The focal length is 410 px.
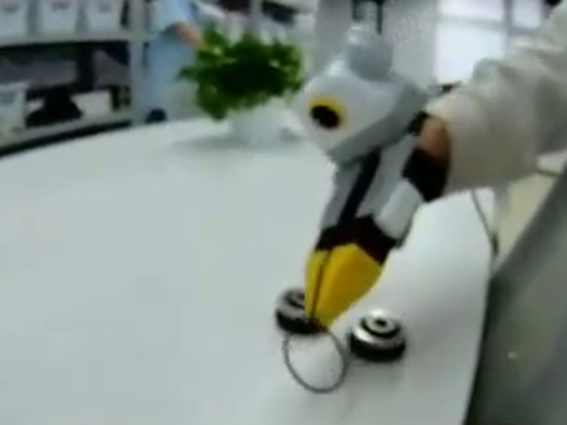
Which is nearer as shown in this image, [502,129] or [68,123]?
[502,129]

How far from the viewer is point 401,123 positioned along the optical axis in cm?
25.6

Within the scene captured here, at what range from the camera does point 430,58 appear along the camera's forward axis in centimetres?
466.0

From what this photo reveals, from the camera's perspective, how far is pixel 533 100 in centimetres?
27.7

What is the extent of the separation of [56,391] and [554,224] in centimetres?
44.8

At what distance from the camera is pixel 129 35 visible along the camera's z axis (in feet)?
7.713

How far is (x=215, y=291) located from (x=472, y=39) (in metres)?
5.212

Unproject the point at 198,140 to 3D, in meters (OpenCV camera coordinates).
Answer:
(-0.232, -0.200, 1.092)

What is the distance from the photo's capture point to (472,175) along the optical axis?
0.289 metres

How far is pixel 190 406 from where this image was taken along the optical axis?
216mm

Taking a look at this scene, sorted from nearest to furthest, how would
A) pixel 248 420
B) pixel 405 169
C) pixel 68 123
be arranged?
1. pixel 248 420
2. pixel 405 169
3. pixel 68 123

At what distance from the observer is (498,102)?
277mm

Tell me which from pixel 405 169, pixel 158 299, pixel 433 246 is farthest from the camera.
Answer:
pixel 433 246

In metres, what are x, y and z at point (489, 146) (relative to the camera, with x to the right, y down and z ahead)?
(0.156, -0.053, 0.279)

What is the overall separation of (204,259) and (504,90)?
1.053 ft

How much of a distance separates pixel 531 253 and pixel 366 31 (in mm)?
277

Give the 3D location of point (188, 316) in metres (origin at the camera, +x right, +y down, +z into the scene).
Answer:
(-0.075, 0.082, 0.308)

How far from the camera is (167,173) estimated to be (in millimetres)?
747

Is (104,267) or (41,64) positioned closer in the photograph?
(104,267)

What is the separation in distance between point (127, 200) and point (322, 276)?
431mm

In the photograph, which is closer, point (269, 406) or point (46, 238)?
point (269, 406)

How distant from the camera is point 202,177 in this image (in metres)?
0.719

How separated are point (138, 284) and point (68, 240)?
0.509ft
